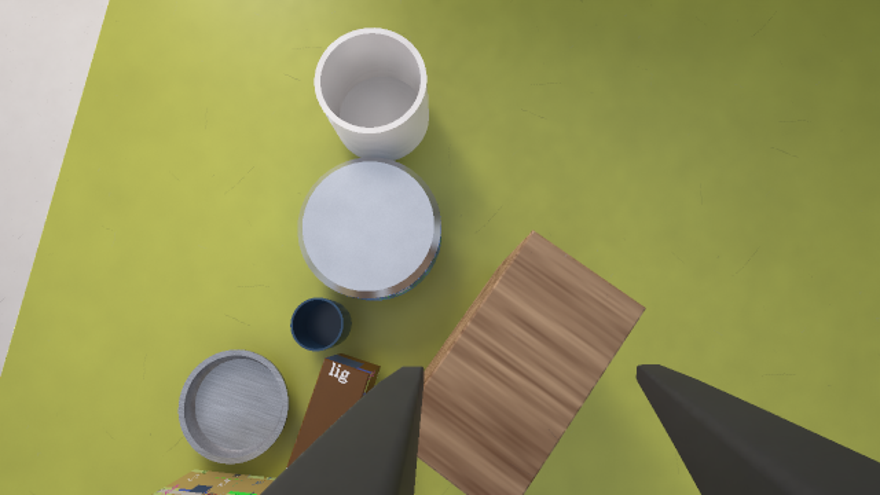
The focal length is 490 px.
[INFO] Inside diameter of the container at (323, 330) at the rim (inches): 1 inch
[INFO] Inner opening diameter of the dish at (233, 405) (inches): 2 inches
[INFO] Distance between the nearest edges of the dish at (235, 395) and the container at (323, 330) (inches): 1 inch
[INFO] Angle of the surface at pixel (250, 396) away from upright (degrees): 90°
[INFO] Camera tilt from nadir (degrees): 9°
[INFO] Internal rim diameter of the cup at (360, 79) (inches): 2 inches
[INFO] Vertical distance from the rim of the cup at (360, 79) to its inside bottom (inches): 2 inches
